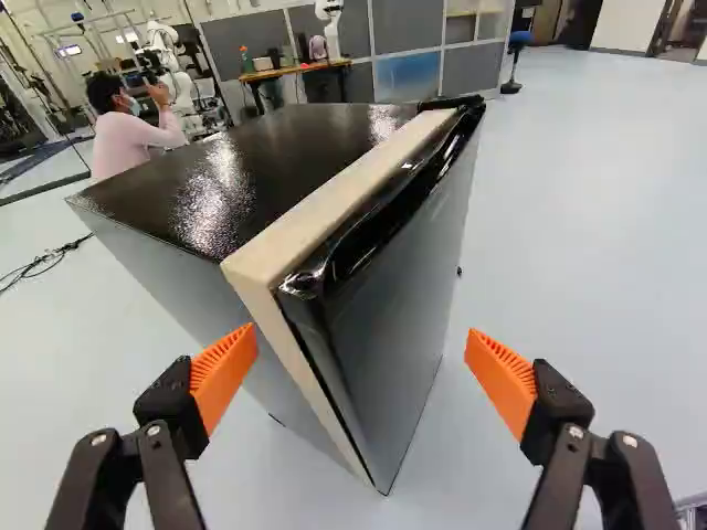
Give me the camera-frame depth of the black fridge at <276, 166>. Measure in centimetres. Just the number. 31.9
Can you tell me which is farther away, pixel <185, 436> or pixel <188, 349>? pixel <188, 349>
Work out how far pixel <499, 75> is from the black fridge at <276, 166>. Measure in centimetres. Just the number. 440.8
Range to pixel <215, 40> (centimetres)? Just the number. 239.5
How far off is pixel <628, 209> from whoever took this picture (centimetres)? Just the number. 148.4
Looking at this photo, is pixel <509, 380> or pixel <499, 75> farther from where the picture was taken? pixel <499, 75>
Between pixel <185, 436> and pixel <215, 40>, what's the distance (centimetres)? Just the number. 348.8
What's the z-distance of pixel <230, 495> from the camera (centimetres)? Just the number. 71.3
